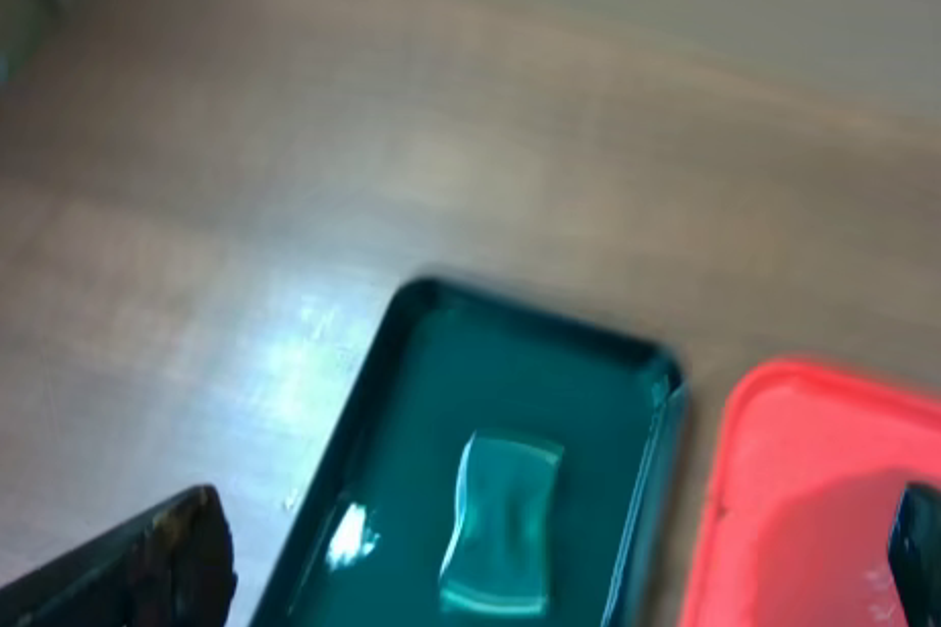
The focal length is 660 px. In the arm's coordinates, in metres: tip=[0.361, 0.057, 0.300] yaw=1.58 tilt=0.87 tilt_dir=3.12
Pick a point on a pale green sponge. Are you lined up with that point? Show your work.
Pale green sponge: at (504, 522)
Where the gripper would land if lowered straight down: (539, 561)
Gap right in the image ~ -0.021 m
Gap up in the image ~ 0.021 m
Image right, in the arm's axes = (cos(yaw), sin(yaw)) = (cos(1.58), sin(1.58)) = (-0.009, 1.000)
Image up, in the arm's axes = (-sin(yaw), cos(yaw)) = (-1.000, -0.009)
Move = gap right * image right + gap up * image up = -0.021 * (-0.009, 1.000) + 0.021 * (-1.000, -0.009) = (-0.021, -0.021) m
Target = tip + move = (0.361, 0.057) + (-0.021, -0.021) = (0.340, 0.036) m
Length of the move = sqrt((-0.021)**2 + (-0.021)**2) = 0.030 m
Lined up (within 0.02 m)? 0.030 >= 0.02, so no
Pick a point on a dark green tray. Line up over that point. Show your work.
Dark green tray: at (402, 408)
Where the gripper would land if lowered straight down: (539, 561)
Gap right in the image ~ -0.087 m
Gap up in the image ~ 0.088 m
Image right, in the arm's axes = (cos(yaw), sin(yaw)) = (cos(1.58), sin(1.58)) = (-0.009, 1.000)
Image up, in the arm's axes = (-sin(yaw), cos(yaw)) = (-1.000, -0.009)
Move = gap right * image right + gap up * image up = -0.087 * (-0.009, 1.000) + 0.088 * (-1.000, -0.009) = (-0.087, -0.088) m
Target = tip + move = (0.361, 0.057) + (-0.087, -0.088) = (0.274, -0.031) m
Length of the move = sqrt((-0.087)**2 + (-0.088)**2) = 0.124 m
Lined up before the move (within 0.02 m)? 0.124 >= 0.02, so no
